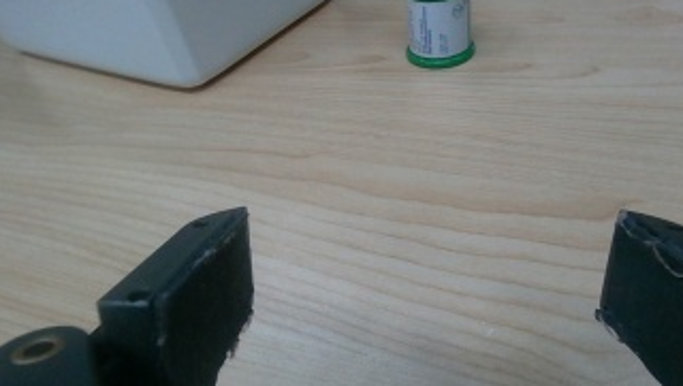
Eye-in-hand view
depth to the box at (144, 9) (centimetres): 25.3
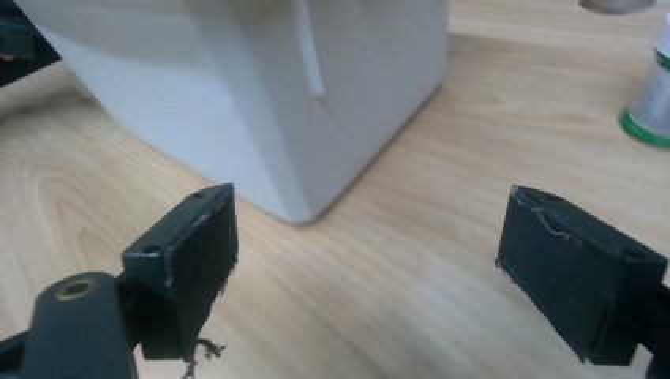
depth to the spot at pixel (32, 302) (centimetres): 17.9
